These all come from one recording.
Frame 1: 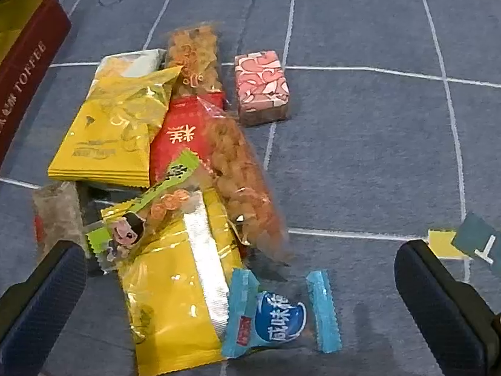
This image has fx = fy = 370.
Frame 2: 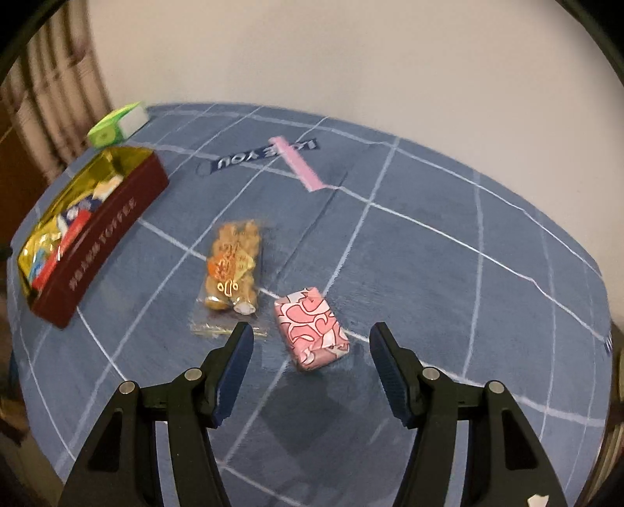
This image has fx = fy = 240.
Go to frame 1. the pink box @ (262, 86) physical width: 3 cm
